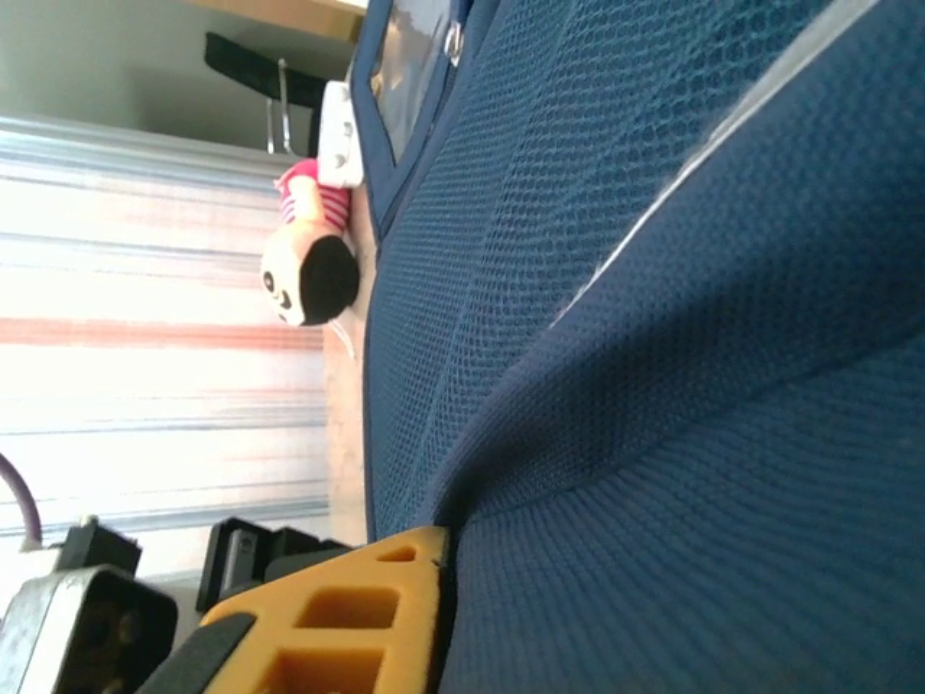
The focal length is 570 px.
On the wrist cam picture, the navy cloth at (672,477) is away from where the fingers aim, vertically, by 2.5cm up.
Relative to the end effector, the navy cloth falls on the right.
The distance between the camera and the navy cloth comes out to 7.1cm.
